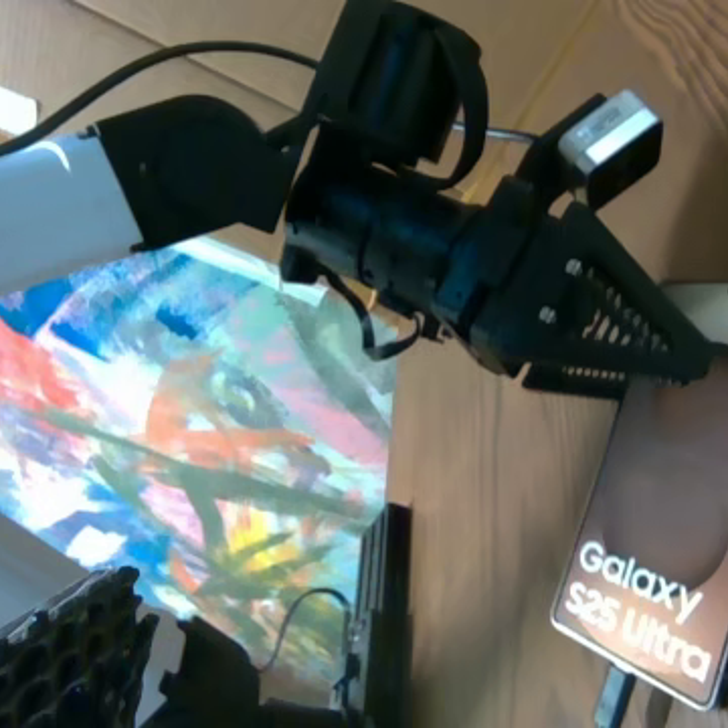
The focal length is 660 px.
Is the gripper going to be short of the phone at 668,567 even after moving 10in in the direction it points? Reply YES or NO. NO.
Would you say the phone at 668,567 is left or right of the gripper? Right.
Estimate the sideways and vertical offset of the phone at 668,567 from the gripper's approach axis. Right by 3.5in; down by 4.3in.
